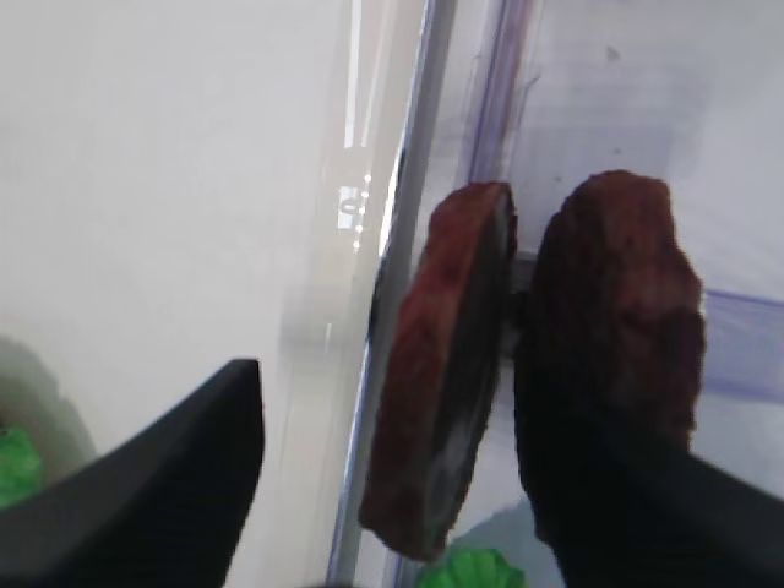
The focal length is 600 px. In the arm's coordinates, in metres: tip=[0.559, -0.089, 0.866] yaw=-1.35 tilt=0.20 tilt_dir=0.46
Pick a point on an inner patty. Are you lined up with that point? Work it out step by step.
Inner patty: pixel (436, 366)
Where the gripper would land: (393, 397)
Gap right in the image ≈ 0.008 m
Gap up in the image ≈ 0.009 m
Image right, in the arm's axes = (cos(yaw), sin(yaw)) = (cos(-1.35), sin(-1.35)) = (0.219, -0.976)
Image up, in the arm's axes = (-sin(yaw), cos(yaw)) = (0.976, 0.219)
Move = gap right × image right + gap up × image up = 0.008 × (0.219, -0.976) + 0.009 × (0.976, 0.219) = (0.011, -0.006) m
Target = tip + move = (0.559, -0.089) + (0.011, -0.006) = (0.570, -0.095) m
Length of the move = √(0.011² + (-0.006)²) = 0.013 m
Lined up (within 0.02 m)? 0.013 < 0.02, so yes
